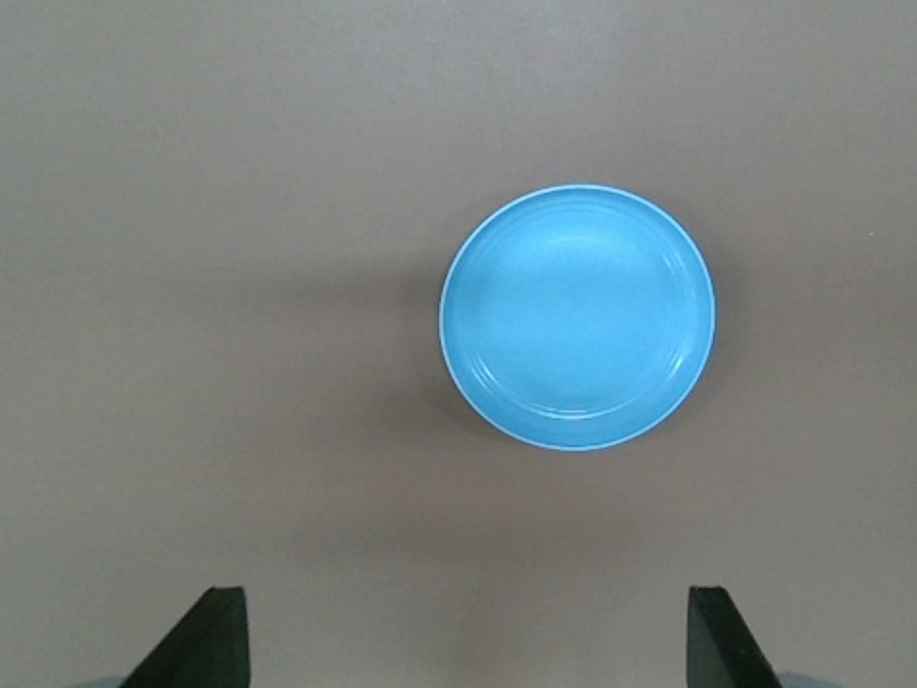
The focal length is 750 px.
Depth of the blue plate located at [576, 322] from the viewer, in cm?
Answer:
Around 55.6 centimeters
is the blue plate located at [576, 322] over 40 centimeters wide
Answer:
No
